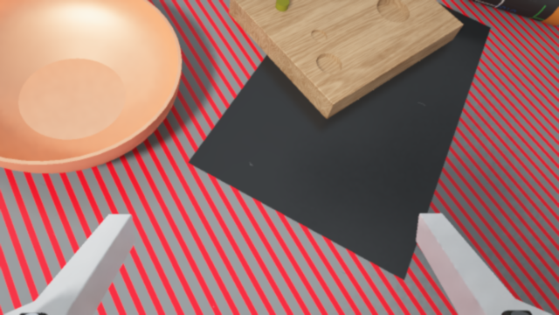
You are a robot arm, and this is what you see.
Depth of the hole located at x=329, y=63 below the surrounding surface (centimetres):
0.6 cm
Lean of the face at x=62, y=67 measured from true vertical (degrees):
90 degrees
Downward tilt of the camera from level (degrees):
59 degrees
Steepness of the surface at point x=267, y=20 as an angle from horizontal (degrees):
0 degrees
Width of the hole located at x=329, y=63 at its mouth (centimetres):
2.8 cm
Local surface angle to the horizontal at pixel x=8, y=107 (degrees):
23 degrees
